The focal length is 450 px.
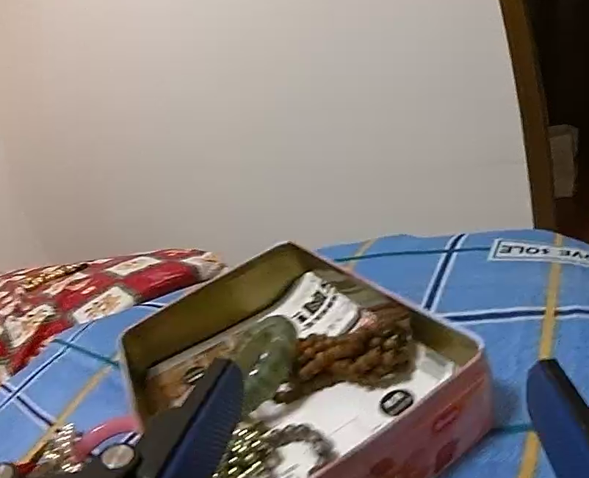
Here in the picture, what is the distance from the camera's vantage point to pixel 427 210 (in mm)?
1311

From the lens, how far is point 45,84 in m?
1.673

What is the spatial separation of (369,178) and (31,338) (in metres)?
1.071

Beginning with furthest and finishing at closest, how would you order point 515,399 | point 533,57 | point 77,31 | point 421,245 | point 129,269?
point 77,31 > point 533,57 > point 129,269 > point 421,245 > point 515,399

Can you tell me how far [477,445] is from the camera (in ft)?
0.569

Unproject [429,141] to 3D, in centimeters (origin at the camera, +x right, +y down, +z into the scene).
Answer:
(37.9, -28.1, 121.7)

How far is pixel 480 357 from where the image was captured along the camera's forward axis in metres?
0.165

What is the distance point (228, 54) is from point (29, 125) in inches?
45.81

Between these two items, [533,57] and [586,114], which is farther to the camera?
[586,114]

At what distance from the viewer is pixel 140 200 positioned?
68.04 inches

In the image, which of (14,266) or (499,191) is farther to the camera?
(14,266)

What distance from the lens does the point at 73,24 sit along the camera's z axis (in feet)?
4.916

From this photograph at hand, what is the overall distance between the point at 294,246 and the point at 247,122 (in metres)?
1.153

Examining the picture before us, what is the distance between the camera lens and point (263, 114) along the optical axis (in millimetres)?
1376

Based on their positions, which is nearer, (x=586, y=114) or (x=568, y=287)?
(x=568, y=287)

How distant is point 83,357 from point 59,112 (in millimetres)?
1723

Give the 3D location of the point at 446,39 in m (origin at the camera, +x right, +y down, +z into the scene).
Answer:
(0.387, -0.542, 1.072)

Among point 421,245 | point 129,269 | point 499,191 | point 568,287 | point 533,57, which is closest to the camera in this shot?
point 568,287

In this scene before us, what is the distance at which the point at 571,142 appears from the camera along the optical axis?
1591 millimetres

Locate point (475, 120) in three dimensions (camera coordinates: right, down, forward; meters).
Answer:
(0.489, -0.334, 1.138)

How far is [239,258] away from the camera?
1.658 metres

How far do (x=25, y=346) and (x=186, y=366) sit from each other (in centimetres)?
27.8

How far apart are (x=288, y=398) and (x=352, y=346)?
5.0cm
